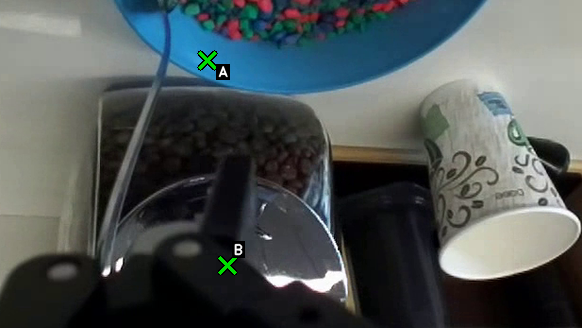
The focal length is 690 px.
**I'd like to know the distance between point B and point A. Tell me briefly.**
roughly 9 inches

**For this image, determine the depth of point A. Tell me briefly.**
13 inches.

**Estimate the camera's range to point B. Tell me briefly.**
Roughly 4 inches from the viewpoint.

